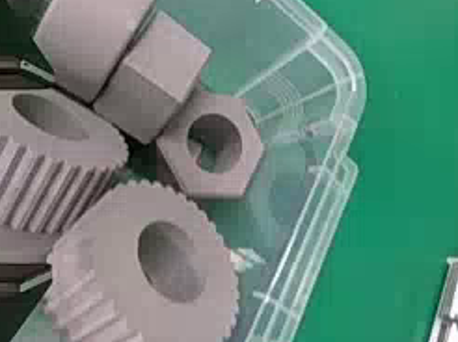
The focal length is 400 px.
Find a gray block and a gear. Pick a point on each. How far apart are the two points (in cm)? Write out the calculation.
Gray block: pixel (142, 99), depth ≈ 27.7 cm
Gear: pixel (142, 305), depth ≈ 19.8 cm
Gap across the image ≈ 11.8 cm
Depth gap = 27.7 − 19.8 = 7.9 cm
Total distance = √(gap across the image² + depth gap²) = √(11.8² + 7.9²) = 14.2 cm
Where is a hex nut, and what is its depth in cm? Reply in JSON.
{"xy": [213, 123], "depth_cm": 35.2}
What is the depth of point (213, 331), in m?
0.220
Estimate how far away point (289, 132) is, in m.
0.333
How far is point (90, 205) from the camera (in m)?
0.248
